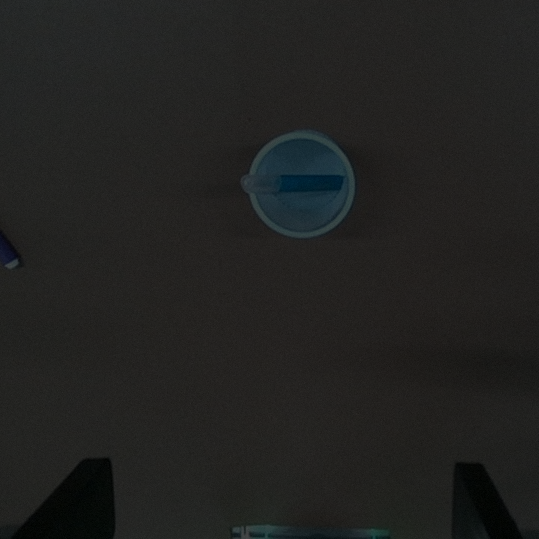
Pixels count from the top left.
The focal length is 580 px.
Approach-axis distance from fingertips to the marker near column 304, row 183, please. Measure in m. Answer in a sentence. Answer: Looking down the gripper's axis, the fingertips are behind the marker near column 304, row 183 by 0.388 m.
